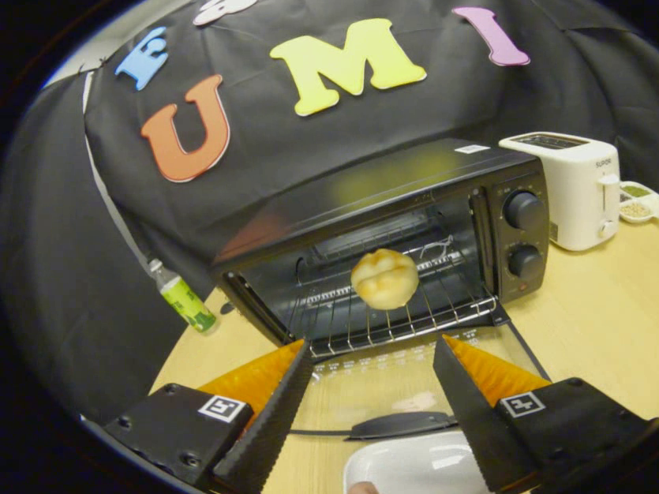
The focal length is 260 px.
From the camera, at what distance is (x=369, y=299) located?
0.233m

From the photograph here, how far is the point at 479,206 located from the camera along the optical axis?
7.17 inches

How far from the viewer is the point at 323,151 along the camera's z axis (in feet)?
1.853

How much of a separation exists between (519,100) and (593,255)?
1.716 ft

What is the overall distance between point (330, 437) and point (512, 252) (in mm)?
281

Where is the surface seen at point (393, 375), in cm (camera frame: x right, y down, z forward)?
(6.3, 15.9, 24.1)

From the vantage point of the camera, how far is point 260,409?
78 millimetres

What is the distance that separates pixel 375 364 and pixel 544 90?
87.5 centimetres

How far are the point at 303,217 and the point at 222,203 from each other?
497 mm

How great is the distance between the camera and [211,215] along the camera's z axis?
66.1cm

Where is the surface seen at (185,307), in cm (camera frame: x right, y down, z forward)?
(-29.5, 13.4, 44.9)

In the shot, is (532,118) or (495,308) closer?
(495,308)

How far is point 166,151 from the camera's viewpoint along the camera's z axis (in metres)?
0.608

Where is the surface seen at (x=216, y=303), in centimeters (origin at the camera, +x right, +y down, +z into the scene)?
(-29.8, 16.4, 61.5)

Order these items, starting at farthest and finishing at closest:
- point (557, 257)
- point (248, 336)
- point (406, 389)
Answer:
point (248, 336) > point (557, 257) > point (406, 389)

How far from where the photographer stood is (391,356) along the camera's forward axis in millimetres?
267

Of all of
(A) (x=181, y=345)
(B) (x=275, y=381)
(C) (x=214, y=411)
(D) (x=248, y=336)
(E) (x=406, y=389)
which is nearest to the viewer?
(C) (x=214, y=411)

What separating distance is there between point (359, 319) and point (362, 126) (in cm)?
48.2

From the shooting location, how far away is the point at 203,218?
2.190 feet

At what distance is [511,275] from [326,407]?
0.256 m

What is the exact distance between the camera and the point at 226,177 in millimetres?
616

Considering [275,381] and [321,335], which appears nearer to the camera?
[275,381]

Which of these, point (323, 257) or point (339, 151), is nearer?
point (323, 257)
